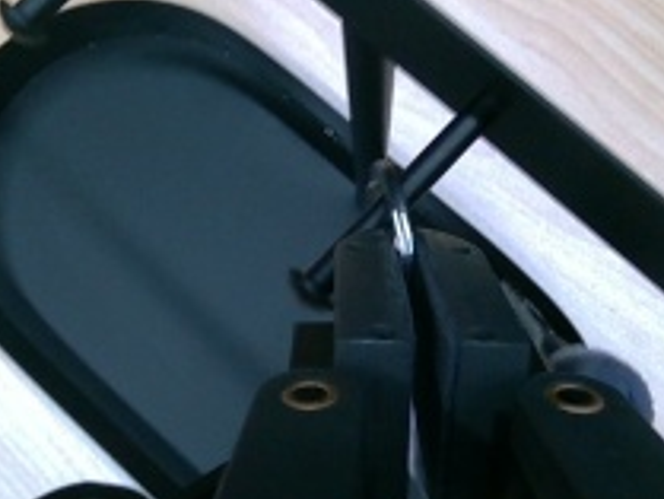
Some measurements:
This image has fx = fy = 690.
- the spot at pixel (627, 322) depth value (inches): 11.1
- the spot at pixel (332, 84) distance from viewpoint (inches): 11.9
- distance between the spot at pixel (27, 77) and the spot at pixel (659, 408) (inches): 11.7
